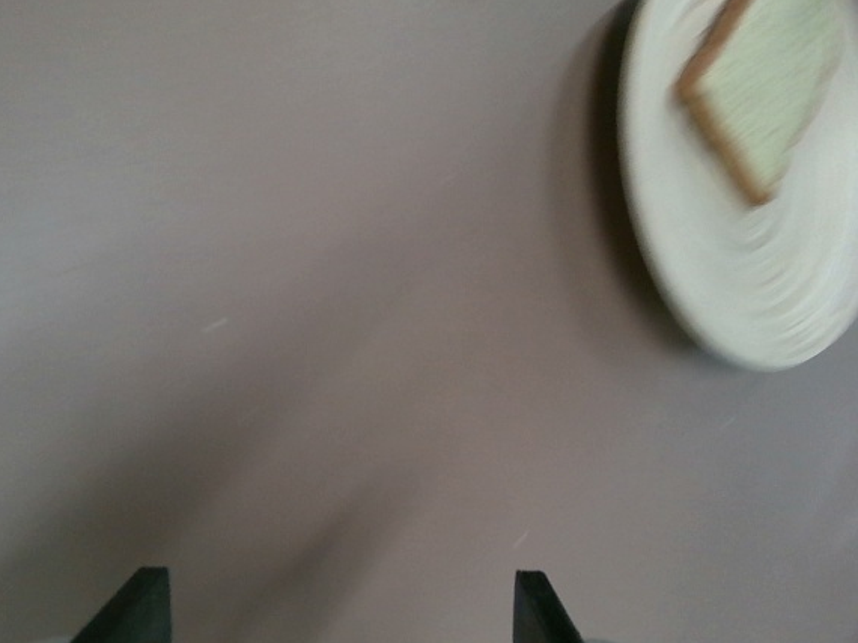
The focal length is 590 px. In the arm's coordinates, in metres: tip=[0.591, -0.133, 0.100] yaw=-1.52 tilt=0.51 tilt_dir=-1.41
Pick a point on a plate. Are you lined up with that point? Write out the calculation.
Plate: at (738, 280)
Going straight down, the gripper lands at: (246, 502)
Gap right in the picture ≈ 0.334 m
Gap up in the picture ≈ 0.103 m
Picture right, in the arm's axes = (cos(yaw), sin(yaw)) = (cos(-1.52), sin(-1.52)) = (0.051, -0.999)
Picture up, in the arm's axes = (-sin(yaw), cos(yaw)) = (0.999, 0.051)
Move = gap right × picture right + gap up × picture up = 0.334 × (0.051, -0.999) + 0.103 × (0.999, 0.051) = (0.120, -0.328) m
New position = tip + move = (0.591, -0.133) + (0.120, -0.328) = (0.711, -0.461) m
Length of the move = √(0.120² + (-0.328)²) = 0.349 m
Lined up (within 0.02 m)? 0.349 ≥ 0.02, so no
